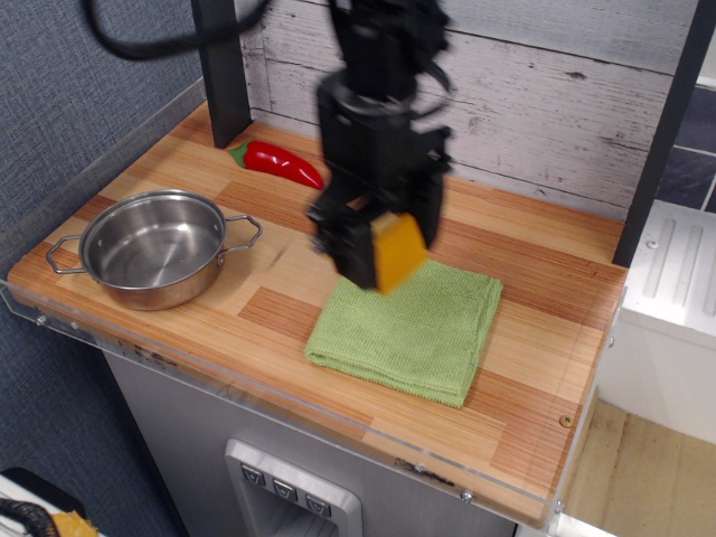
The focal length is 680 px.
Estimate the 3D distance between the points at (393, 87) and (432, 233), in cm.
11.1
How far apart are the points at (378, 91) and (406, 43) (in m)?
0.025
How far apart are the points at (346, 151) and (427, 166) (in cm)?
5.3
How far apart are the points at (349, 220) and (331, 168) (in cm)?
3.4
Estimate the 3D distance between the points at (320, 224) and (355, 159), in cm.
4.0
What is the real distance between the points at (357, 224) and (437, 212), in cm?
6.8
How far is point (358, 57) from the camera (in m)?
0.318
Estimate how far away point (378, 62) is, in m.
0.314
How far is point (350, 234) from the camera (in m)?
0.352
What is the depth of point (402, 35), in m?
0.310
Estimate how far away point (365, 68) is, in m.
0.320
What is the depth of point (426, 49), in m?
0.319
